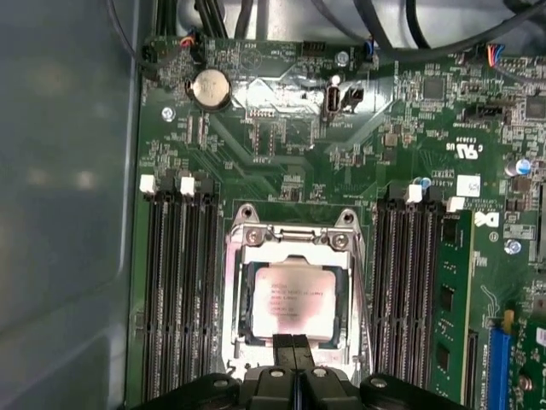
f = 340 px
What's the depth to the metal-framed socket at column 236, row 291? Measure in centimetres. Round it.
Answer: It's 18 centimetres away.
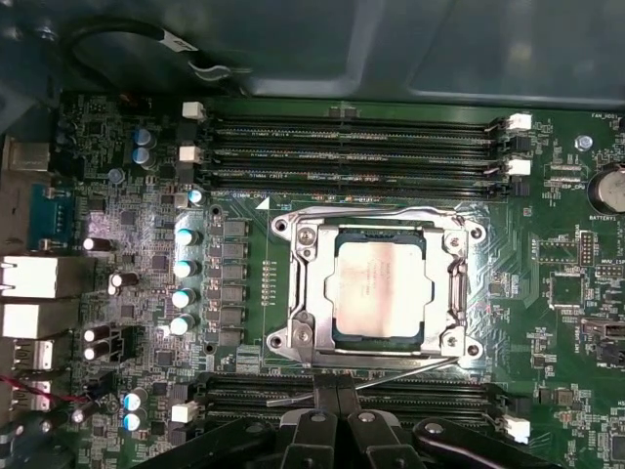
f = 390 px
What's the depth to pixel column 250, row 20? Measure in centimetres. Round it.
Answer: It's 13 centimetres away.
